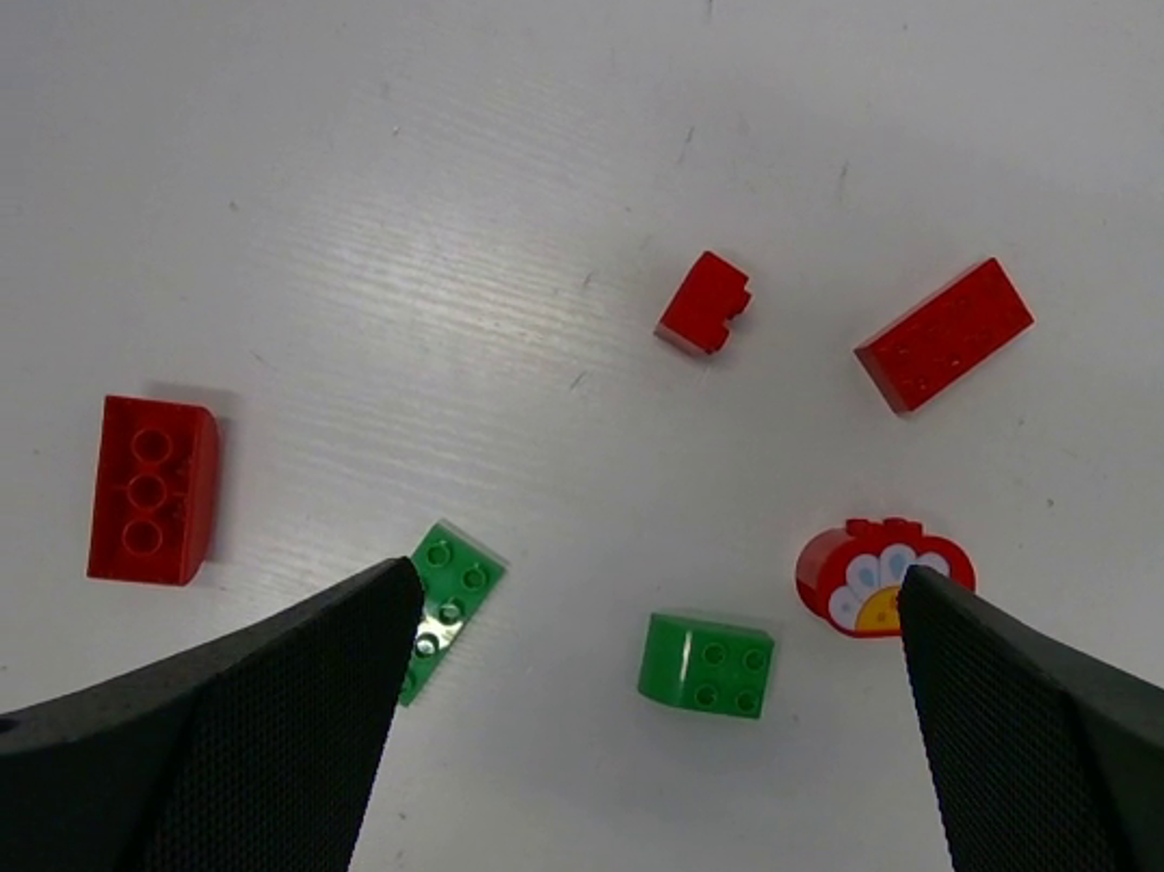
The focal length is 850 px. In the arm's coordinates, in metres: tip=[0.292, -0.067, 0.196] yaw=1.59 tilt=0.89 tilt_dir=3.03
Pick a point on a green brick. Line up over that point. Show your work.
Green brick: pixel (708, 667)
Where the gripper would land: (606, 517)
Offset right in the picture ≈ 0.038 m
Offset up in the picture ≈ -0.057 m
Picture right, in the arm's axes = (cos(yaw), sin(yaw)) = (cos(1.59), sin(1.59)) = (-0.019, 1.000)
Picture up, in the arm's axes = (-sin(yaw), cos(yaw)) = (-1.000, -0.019)
Move = offset right × picture right + offset up × picture up = 0.038 × (-0.019, 1.000) + (-0.057) × (-1.000, -0.019) = (0.056, 0.039) m
Target = tip + move = (0.292, -0.067) + (0.056, 0.039) = (0.348, -0.028) m
Length of the move = √(0.056² + 0.039²) = 0.068 m
Lined up to begin with (within 0.02 m)? 0.068 ≥ 0.02, so no
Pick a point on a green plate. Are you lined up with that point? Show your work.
Green plate: pixel (444, 602)
Where the gripper would land: (606, 517)
Offset right in the picture ≈ -0.062 m
Offset up in the picture ≈ -0.032 m
Picture right, in the arm's axes = (cos(yaw), sin(yaw)) = (cos(1.59), sin(1.59)) = (-0.019, 1.000)
Picture up, in the arm's axes = (-sin(yaw), cos(yaw)) = (-1.000, -0.019)
Move = offset right × picture right + offset up × picture up = -0.062 × (-0.019, 1.000) + (-0.032) × (-1.000, -0.019) = (0.033, -0.061) m
Target = tip + move = (0.292, -0.067) + (0.033, -0.061) = (0.325, -0.128) m
Length of the move = √(0.033² + (-0.061)²) = 0.069 m
Lined up (within 0.02 m)? 0.069 ≥ 0.02, so no
